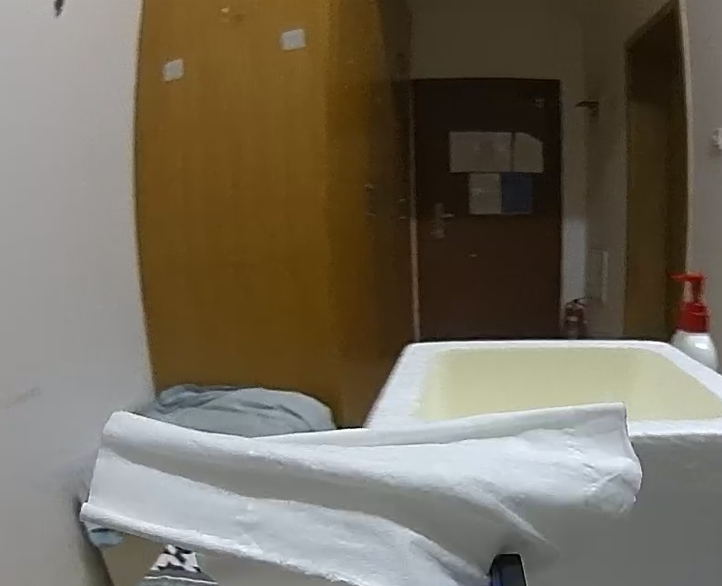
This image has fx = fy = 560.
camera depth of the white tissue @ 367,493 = 0.10 metres.
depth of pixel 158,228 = 1.58 metres.
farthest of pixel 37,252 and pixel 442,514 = Pixel 37,252.
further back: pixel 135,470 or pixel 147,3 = Pixel 147,3.
